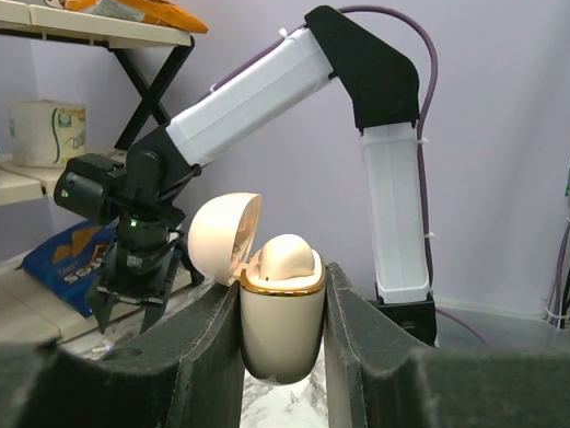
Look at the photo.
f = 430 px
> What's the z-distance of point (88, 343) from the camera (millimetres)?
611 millimetres
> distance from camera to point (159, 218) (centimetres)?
48.5 centimetres
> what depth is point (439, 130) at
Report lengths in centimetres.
71.2 centimetres
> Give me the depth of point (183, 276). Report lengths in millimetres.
757 millimetres
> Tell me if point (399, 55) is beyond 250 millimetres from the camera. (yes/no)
yes
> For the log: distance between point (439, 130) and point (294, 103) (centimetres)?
37.9 centimetres
